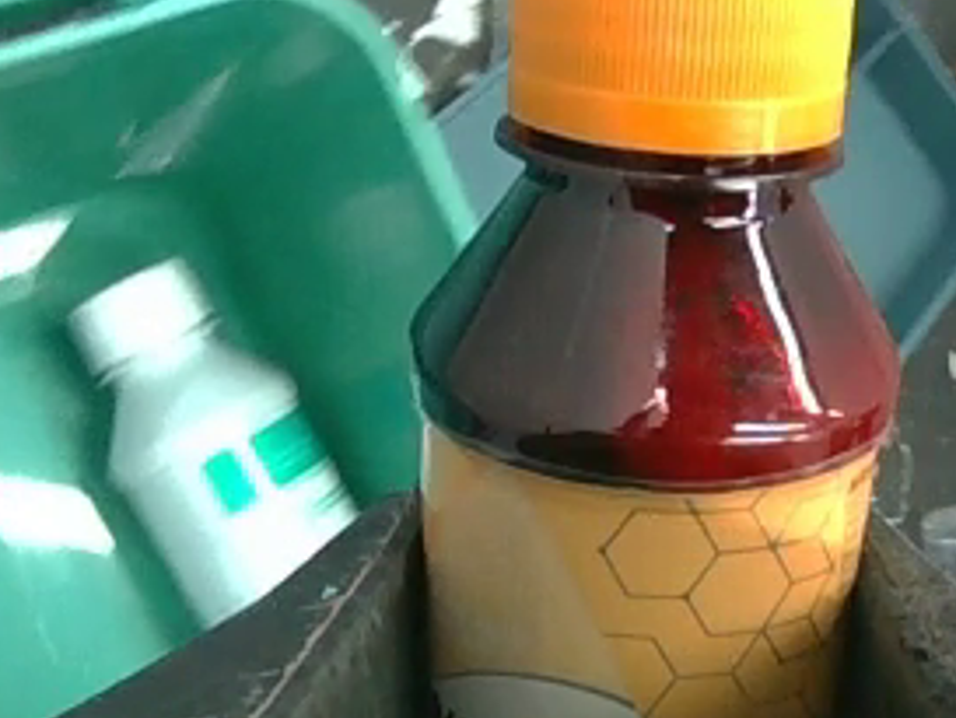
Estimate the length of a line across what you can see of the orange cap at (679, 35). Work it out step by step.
Actual size ≈ 2.7 cm
Edge pixels: (514, 27), (849, 44)
Size in the image = √((849 − 514)² + (44 − 27)²) = 335 px
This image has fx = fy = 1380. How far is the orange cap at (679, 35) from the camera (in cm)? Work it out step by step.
Distance from the camera = focal length × actual size / size in the image = 1380 × 2.7 / 335 = 11.1 cm
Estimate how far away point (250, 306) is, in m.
0.35
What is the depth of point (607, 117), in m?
0.11
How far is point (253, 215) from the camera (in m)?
0.33
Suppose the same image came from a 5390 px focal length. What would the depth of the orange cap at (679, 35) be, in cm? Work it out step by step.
Distance from the camera = focal length × actual size / size in the image = 5390 × 2.7 / 335 = 43.4 cm
